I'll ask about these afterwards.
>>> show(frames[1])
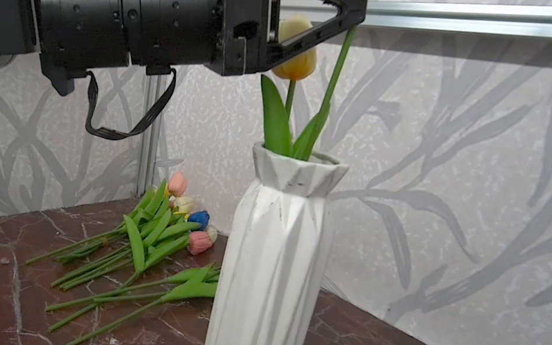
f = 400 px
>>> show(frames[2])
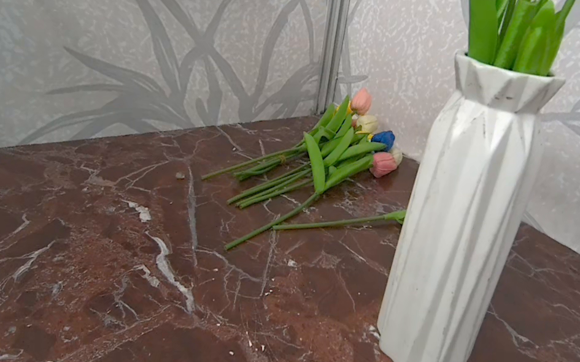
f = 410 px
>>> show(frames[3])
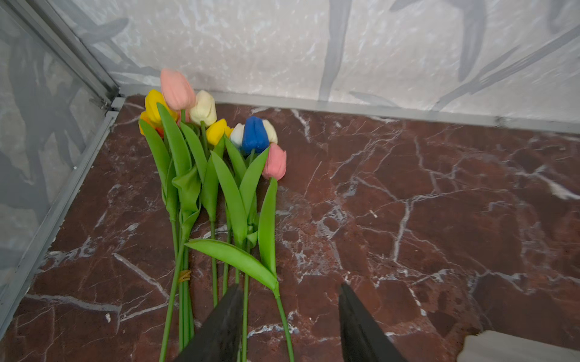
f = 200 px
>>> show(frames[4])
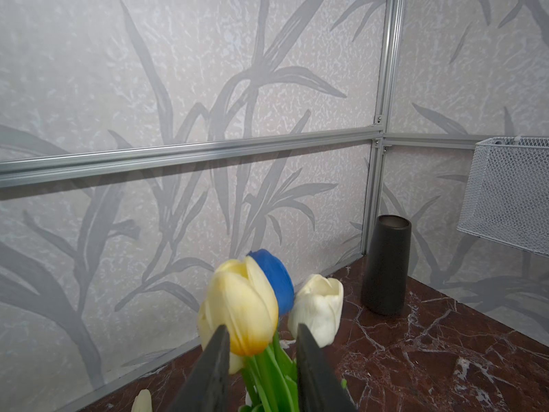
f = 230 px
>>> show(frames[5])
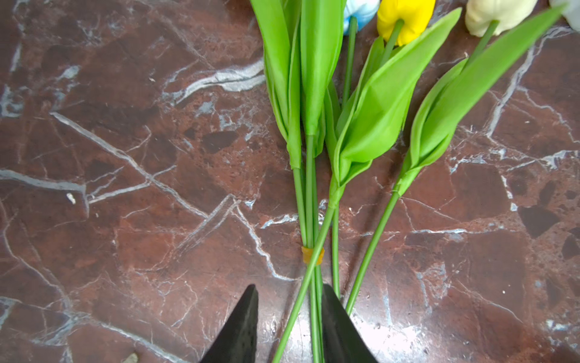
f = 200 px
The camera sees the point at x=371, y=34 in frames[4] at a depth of 0.629 m.
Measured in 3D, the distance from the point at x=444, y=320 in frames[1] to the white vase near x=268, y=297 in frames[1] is 0.412 m.
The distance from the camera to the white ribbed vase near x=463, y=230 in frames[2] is 0.285 m.
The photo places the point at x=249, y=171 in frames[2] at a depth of 0.607 m.
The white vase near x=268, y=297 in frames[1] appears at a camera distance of 0.305 m.
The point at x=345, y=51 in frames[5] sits 0.156 m from the camera.
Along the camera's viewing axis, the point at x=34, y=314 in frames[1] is 0.398 m out.
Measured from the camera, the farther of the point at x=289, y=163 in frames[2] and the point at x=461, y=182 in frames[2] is the point at x=289, y=163 in frames[2].
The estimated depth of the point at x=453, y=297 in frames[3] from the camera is 0.235 m.
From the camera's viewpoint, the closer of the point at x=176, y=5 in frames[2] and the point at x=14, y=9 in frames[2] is the point at x=14, y=9 in frames[2].
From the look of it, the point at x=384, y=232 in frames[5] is 0.157 m from the camera.
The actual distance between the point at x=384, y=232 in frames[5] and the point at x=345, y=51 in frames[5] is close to 0.134 m.
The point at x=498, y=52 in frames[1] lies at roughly 0.591 m from the camera.
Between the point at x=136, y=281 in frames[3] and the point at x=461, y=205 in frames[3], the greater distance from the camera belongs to the point at x=461, y=205 in frames[3].
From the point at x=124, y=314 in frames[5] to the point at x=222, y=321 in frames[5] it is 0.076 m.
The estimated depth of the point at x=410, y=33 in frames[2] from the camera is 0.753 m.
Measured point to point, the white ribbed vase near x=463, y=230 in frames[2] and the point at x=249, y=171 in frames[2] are 0.371 m apart.
